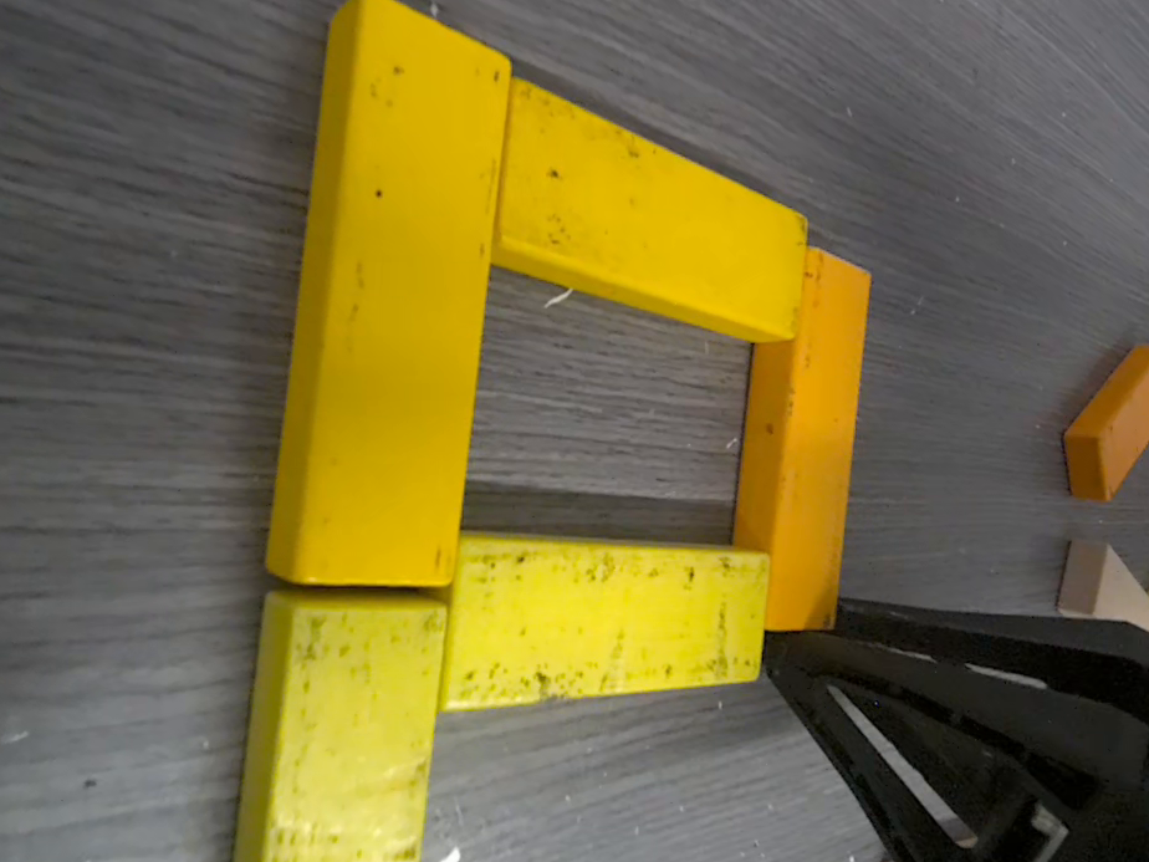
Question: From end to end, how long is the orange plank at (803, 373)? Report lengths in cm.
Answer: Roughly 8.9 cm.

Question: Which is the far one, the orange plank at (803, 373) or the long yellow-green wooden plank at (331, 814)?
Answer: The orange plank.

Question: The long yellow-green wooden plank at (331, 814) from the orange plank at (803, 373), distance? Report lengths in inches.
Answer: Roughly 5.7 in.

